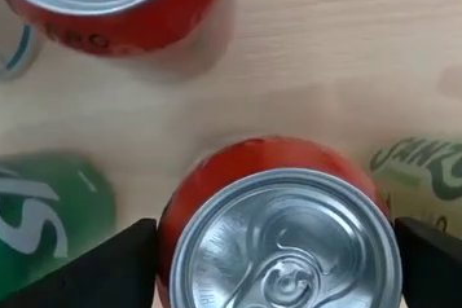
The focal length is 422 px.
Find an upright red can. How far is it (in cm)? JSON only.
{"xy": [275, 269], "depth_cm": 9.2}
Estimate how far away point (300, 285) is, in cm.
9.3
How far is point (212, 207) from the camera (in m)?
0.09
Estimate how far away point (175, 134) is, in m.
0.22
